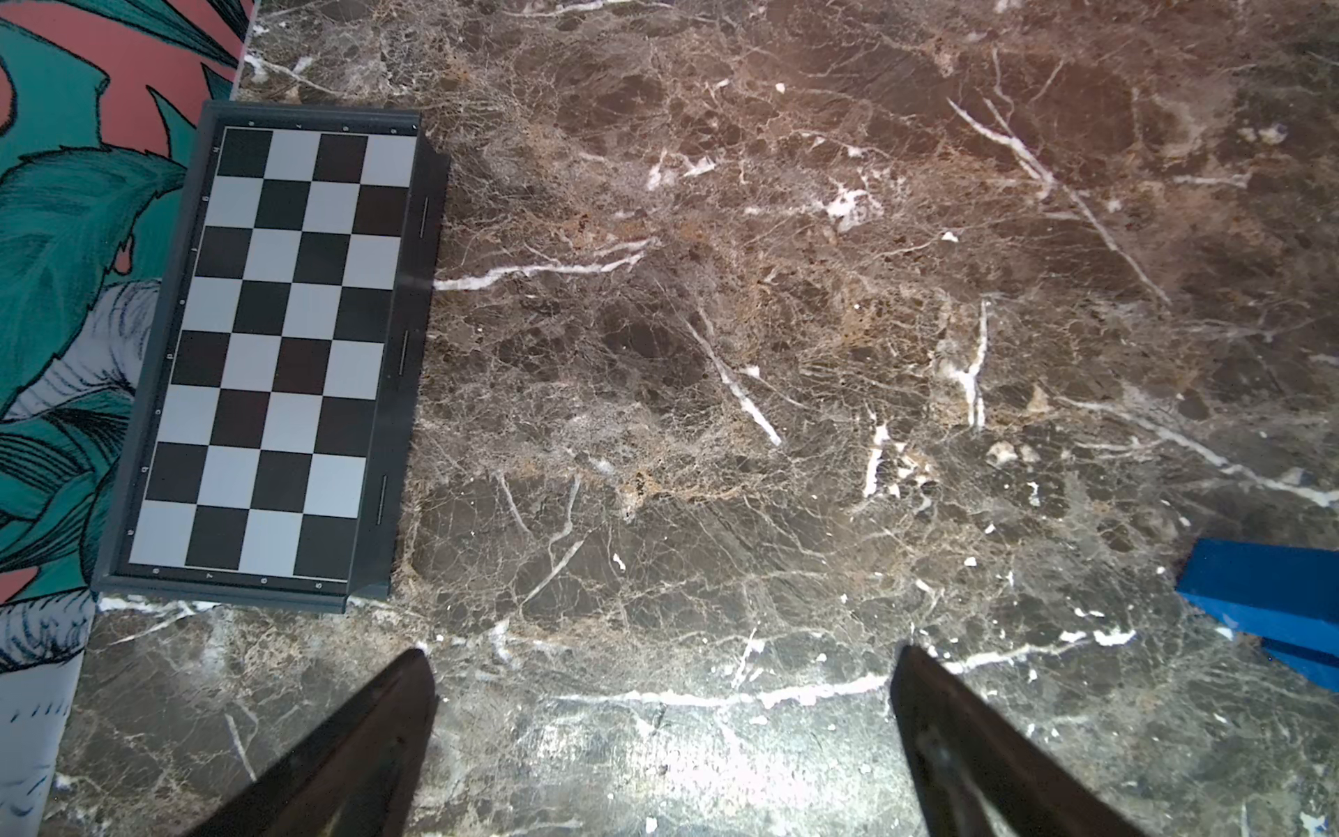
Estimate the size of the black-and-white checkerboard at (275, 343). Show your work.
Actual size ≈ 22.1 cm
Opposite edges: (238, 572), (310, 130)
Size in pixels = √((310 - 238)² + (572 - 130)²) = 448 px
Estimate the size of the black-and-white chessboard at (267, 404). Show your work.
Actual size ≈ 24.5 cm
Opposite edges: (239, 601), (310, 109)
Size in pixels = √((310 - 239)² + (601 - 109)²) = 497 px
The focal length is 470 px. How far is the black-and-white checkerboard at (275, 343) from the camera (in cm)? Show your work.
Depth = focal length · actual size / size in pixels = 470 · 22.1 / 448 = 23.2 cm
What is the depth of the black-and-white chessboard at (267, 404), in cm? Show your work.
Depth = focal length · actual size / size in pixels = 470 · 24.5 / 497 = 23.2 cm
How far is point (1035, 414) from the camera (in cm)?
26.5
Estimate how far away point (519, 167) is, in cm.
29.6
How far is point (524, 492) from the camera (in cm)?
26.5
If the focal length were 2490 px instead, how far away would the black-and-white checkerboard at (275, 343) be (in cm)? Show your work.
Depth = focal length · actual size / size in pixels = 2490 · 22.1 / 448 = 122.8 cm
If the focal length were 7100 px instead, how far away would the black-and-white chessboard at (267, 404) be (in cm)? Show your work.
Depth = focal length · actual size / size in pixels = 7100 · 24.5 / 497 = 350.0 cm
